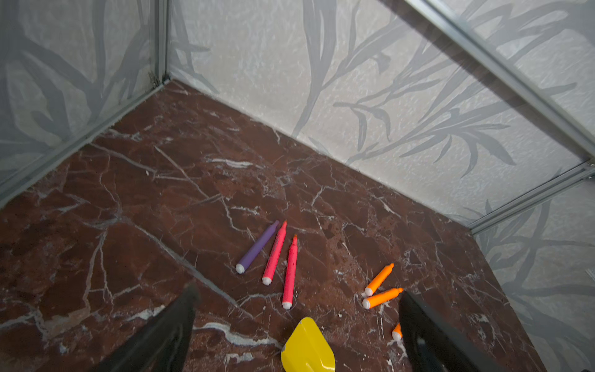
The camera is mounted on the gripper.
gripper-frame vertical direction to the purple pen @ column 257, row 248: down
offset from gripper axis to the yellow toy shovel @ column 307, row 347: right: 1.8 cm; down: 23.3 cm
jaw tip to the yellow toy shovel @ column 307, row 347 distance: 25.6 cm
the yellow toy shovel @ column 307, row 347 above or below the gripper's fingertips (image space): below
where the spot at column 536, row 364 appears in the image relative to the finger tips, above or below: below
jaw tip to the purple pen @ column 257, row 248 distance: 26.8 cm
